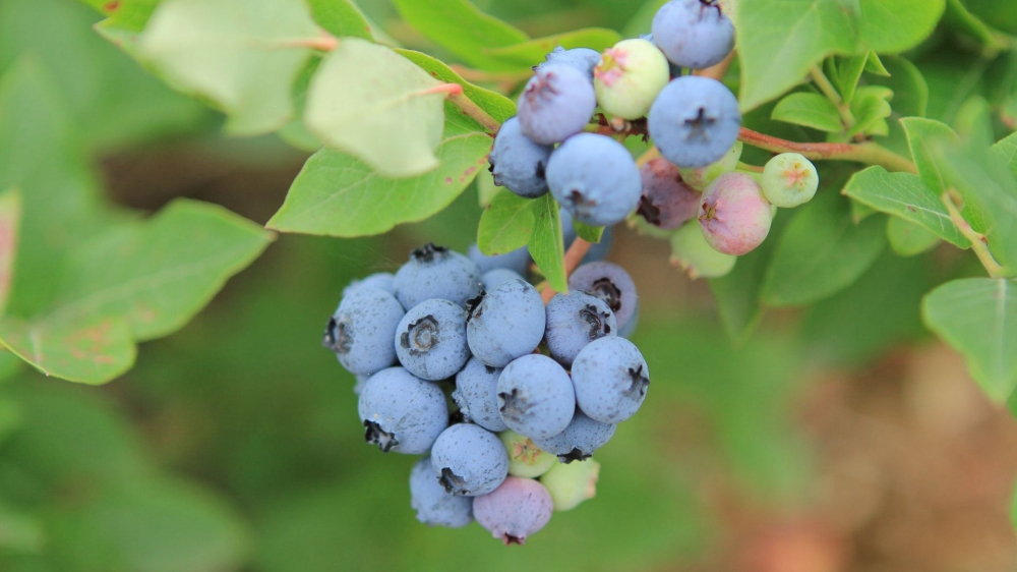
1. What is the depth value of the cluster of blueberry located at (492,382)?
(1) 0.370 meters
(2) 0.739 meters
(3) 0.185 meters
(3)
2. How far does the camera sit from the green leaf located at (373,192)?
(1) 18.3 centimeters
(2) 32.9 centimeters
(1)
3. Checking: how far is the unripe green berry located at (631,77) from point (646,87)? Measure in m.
0.003 meters
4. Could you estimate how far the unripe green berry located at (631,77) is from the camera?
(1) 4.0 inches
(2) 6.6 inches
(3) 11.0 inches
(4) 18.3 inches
(2)
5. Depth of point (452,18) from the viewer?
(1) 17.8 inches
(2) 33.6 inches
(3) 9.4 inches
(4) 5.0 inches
(3)
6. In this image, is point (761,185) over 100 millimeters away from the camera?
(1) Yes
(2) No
(1)
